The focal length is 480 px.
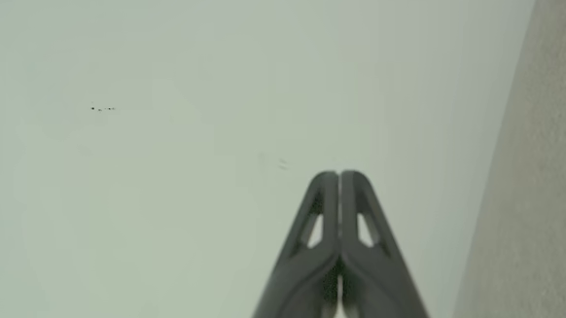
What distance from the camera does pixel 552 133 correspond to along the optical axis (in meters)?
0.283

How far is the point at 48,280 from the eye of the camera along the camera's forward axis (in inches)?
32.73

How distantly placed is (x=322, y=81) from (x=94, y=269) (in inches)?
19.54

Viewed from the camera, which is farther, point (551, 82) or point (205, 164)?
point (205, 164)

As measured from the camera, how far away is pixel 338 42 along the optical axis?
583 millimetres

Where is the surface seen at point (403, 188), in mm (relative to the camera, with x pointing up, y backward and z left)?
(-43, -689, -178)

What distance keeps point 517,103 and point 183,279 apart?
0.615 m

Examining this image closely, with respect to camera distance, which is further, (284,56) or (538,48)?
(284,56)

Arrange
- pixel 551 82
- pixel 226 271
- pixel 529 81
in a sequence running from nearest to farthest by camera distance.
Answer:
pixel 551 82, pixel 529 81, pixel 226 271

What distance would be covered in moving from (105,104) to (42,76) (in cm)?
8.3

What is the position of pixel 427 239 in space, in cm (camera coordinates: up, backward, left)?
(-12.9, -73.7, -23.0)

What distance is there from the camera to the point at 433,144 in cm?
64.3

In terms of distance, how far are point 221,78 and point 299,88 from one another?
10.1cm

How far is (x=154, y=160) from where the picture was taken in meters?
0.695

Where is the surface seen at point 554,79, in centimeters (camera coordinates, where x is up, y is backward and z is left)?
(5.1, -28.3, -17.2)

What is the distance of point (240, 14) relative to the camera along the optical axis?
0.581 metres

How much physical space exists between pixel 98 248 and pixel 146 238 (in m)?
0.083

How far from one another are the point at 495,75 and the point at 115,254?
63.0 centimetres

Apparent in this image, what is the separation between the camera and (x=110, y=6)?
0.589 metres

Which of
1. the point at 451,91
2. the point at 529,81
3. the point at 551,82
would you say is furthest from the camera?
the point at 451,91

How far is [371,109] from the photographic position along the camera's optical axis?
2.054 ft

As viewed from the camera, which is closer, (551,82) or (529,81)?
(551,82)

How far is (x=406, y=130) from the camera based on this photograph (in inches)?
25.04
